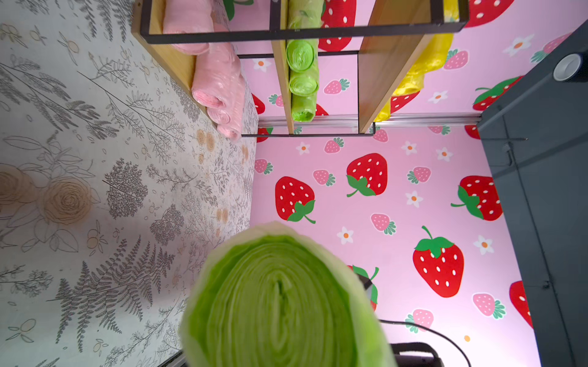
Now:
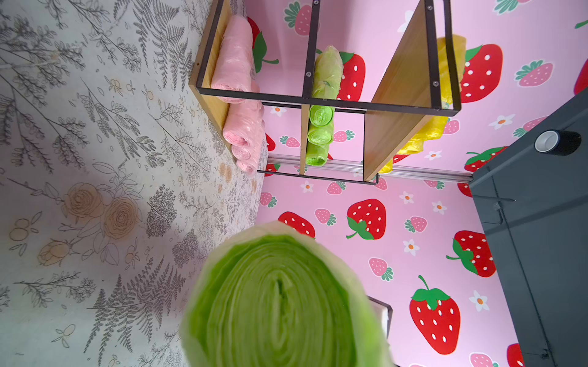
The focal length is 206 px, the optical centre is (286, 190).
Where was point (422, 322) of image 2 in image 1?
[425, 270]
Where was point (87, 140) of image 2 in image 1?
out of view
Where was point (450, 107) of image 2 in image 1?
[455, 21]
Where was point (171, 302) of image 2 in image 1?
[161, 280]
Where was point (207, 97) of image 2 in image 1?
[160, 48]
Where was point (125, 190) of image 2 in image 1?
[65, 168]
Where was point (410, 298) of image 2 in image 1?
[413, 249]
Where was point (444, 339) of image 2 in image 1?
[447, 283]
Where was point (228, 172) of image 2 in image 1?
[209, 140]
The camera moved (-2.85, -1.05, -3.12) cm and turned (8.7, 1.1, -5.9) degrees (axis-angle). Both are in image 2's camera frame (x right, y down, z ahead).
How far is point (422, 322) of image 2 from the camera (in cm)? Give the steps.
Match in image 1: (425, 270)
Lens distortion: small, but non-square pixels can throw off triangulation
Depth ~ 69.4 cm
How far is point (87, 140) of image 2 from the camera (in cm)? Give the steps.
Match in image 1: out of view, so can't triangulate
Depth ~ 16.3 cm
